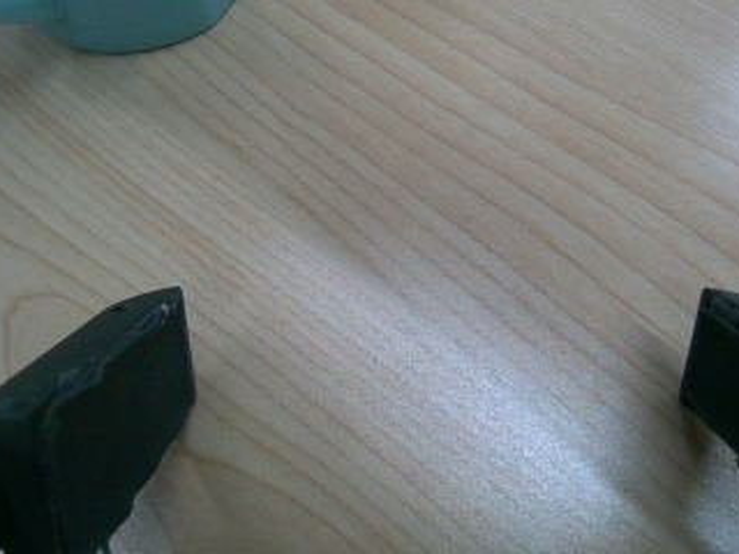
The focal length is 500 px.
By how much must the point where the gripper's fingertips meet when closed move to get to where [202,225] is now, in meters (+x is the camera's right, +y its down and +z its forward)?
(-0.052, -0.018, 0.004)

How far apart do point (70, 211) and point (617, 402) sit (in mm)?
126

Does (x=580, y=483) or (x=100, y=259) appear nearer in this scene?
(x=580, y=483)

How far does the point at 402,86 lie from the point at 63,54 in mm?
96

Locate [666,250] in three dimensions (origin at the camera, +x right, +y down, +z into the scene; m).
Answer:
(0.066, -0.006, 0.108)

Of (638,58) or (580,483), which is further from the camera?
(638,58)

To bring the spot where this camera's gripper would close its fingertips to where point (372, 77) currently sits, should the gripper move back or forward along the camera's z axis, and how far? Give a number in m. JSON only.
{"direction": "forward", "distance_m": 0.022}

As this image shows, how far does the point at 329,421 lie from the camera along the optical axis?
95 millimetres

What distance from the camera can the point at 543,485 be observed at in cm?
8.9

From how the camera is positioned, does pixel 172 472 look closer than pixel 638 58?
Yes

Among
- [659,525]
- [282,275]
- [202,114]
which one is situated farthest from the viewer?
[202,114]

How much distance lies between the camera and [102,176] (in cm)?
12.4

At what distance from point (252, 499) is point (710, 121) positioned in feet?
0.452

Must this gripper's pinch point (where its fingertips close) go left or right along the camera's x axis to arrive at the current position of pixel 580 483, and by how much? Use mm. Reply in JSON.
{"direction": "right", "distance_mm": 24}

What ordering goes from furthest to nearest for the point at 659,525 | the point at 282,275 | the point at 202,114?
the point at 202,114, the point at 282,275, the point at 659,525

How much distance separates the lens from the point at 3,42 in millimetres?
147

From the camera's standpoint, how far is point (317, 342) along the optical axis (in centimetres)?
10.2

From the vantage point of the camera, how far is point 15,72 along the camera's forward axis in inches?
5.54

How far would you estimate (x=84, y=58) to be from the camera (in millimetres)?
142

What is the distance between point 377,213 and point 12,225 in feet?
0.276

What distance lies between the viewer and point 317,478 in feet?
0.299

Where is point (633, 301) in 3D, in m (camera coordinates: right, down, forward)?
(0.056, 0.005, 0.103)

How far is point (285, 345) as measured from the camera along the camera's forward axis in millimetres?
102

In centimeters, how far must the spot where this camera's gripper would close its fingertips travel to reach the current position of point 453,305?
0.8

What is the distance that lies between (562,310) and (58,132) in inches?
5.11

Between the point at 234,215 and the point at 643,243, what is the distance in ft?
0.303

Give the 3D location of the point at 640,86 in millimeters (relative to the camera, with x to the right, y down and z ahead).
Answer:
(72, -51, 129)
